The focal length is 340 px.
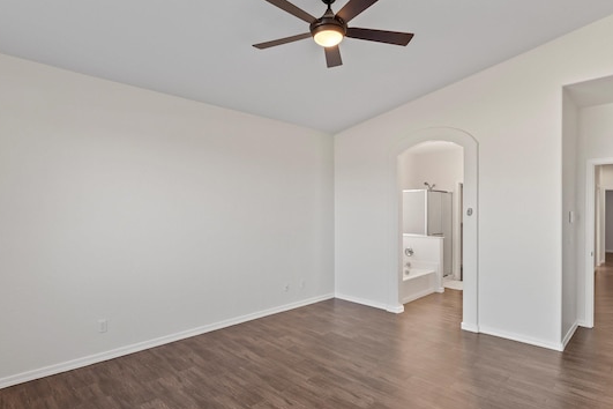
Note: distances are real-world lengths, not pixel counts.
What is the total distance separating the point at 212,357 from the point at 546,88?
4705mm

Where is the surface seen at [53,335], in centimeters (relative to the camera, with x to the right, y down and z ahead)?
(-247, 128, 318)

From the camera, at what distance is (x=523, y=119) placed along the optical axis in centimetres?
405

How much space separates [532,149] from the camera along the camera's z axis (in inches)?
157

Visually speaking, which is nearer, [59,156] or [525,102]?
[59,156]

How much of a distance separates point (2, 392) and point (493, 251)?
5287mm

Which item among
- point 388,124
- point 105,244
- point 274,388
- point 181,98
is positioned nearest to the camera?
point 274,388

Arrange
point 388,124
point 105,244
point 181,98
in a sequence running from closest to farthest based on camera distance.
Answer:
point 105,244 < point 181,98 < point 388,124

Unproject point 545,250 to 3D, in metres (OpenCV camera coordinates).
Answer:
(2.69, 0.52, 3.89)

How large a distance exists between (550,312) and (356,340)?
85.7 inches

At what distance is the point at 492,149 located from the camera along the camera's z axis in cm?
429

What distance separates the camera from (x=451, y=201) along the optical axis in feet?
25.1

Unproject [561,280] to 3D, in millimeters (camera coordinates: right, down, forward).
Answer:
(2802, 838, 3782)

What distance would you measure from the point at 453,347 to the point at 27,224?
454cm

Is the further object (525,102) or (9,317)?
(525,102)

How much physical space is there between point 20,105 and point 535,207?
17.8ft

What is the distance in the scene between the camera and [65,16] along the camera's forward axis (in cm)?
262

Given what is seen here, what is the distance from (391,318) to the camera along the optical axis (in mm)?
4852

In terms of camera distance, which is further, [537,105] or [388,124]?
[388,124]

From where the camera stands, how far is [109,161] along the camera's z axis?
11.8 ft

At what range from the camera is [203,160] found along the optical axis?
4359mm

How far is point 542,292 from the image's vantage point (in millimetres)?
3893

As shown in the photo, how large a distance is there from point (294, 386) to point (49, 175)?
10.0 feet
